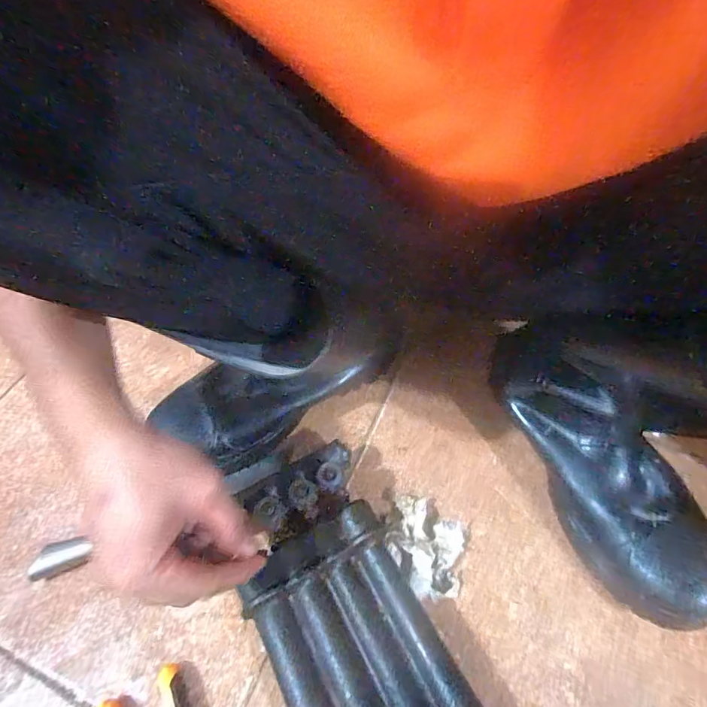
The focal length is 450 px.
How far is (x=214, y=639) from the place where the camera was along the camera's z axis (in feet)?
1.21

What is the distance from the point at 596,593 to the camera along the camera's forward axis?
1.253 feet

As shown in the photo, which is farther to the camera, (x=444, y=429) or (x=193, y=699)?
(x=444, y=429)

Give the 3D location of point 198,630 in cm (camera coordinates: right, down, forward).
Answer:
(-12.9, 23.0, 37.4)

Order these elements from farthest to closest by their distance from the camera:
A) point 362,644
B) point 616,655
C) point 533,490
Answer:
point 533,490 → point 616,655 → point 362,644

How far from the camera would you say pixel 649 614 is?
34.5 centimetres

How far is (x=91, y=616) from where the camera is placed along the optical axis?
0.38 metres

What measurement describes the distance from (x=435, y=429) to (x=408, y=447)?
0.04 m

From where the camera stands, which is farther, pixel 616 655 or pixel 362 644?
pixel 616 655

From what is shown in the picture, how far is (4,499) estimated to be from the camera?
17.39 inches

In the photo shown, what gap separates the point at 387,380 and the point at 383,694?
287mm

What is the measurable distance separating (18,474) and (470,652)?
1.511ft

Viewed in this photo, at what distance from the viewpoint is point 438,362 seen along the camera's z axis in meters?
0.52

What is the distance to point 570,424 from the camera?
1.310 ft

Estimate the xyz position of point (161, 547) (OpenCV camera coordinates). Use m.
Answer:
(-0.105, 0.106, 0.245)

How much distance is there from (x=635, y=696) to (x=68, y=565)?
47.6 cm

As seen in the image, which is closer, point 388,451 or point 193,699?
point 193,699

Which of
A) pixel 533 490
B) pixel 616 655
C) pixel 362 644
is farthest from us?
pixel 533 490

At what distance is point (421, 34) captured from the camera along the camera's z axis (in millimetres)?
159

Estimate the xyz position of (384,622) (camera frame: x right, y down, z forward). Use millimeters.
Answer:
(23, 201, 336)

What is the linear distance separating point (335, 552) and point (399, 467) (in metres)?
0.12

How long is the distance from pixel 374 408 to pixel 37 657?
36.0cm

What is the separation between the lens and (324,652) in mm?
323
